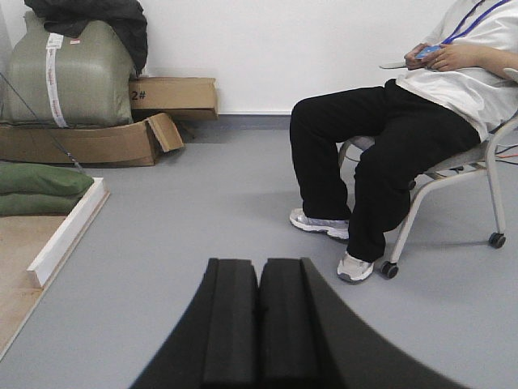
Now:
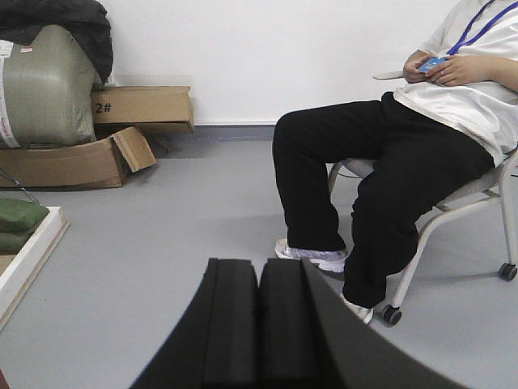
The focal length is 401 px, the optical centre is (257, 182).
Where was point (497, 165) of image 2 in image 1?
[482, 141]
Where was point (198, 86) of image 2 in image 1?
[222, 78]
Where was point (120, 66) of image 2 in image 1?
[153, 59]
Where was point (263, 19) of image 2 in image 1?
[283, 16]
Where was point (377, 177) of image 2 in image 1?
[376, 147]
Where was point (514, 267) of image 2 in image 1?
[502, 235]
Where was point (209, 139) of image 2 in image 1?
[231, 127]
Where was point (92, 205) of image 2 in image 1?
[129, 180]
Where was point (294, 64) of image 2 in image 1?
[311, 58]
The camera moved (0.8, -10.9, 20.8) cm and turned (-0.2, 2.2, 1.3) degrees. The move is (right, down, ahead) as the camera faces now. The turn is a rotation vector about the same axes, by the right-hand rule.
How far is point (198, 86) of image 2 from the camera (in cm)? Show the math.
Same point in image 1: (222, 78)
Lens distortion: small
Without the rotation = (222, 78) rotated by (0.2, -2.2, -1.3) degrees = (204, 77)
Parallax in y = 77 - 86 = -9 px, too small to triangulate
Depth by eye: about 228.1 cm
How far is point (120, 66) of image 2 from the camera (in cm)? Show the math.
Same point in image 1: (153, 59)
Lens distortion: small
Without the rotation = (153, 59) rotated by (0.2, -2.2, -1.3) degrees = (133, 59)
Parallax in x = 133 - 120 = 13 px
Pixels from centre = 133 - 257 = -124 px
Depth = (focal length * move right - pixels from centre * move ahead) / parallax = (401 * 0.8 - (-124) * 20.8) / 13 = (320.8 - (-2579.2)) / 13 = 2900 / 13 = 223.1 cm
